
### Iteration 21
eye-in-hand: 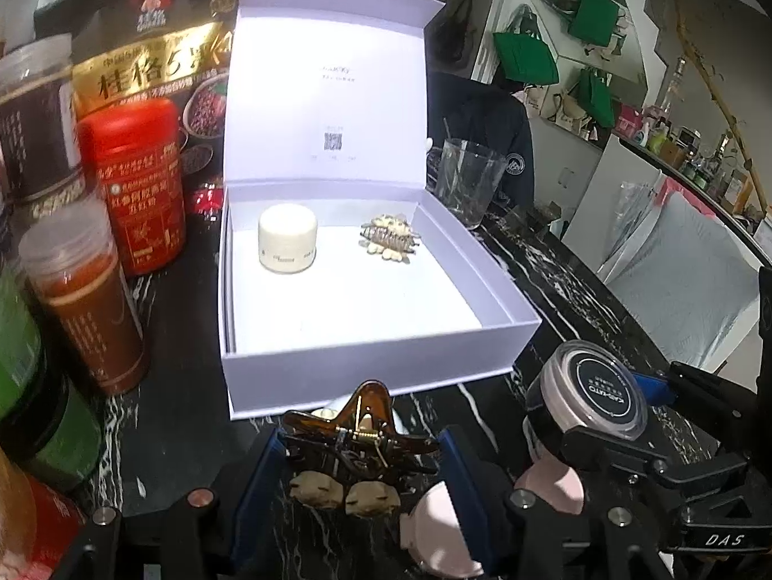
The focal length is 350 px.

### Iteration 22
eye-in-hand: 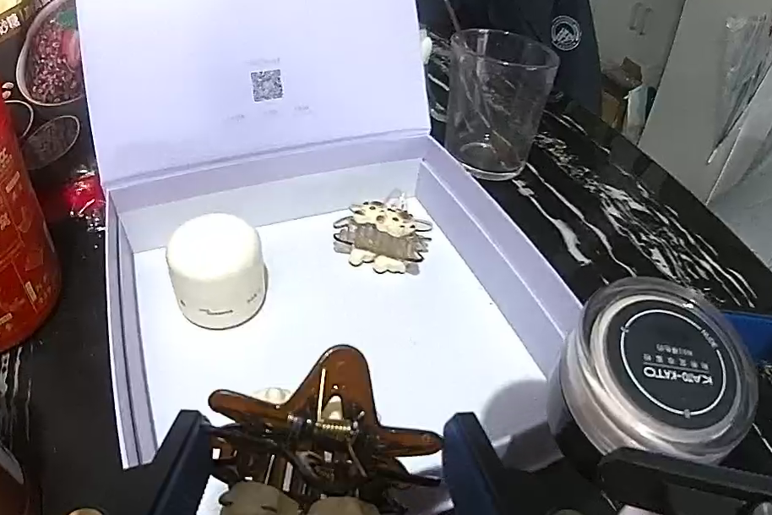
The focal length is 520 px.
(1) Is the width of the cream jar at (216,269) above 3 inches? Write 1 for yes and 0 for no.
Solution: 0
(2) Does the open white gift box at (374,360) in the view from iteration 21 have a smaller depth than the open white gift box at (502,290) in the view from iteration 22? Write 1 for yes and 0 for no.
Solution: 1
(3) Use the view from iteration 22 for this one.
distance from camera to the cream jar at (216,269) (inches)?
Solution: 10.4 inches.
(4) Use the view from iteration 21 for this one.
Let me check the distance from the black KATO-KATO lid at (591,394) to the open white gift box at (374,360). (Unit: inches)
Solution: 4.8 inches.
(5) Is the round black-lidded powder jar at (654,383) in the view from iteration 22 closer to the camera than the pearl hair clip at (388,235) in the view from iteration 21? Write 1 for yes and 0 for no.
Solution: 1
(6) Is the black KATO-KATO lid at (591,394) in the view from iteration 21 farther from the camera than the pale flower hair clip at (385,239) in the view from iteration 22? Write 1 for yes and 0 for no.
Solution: 0
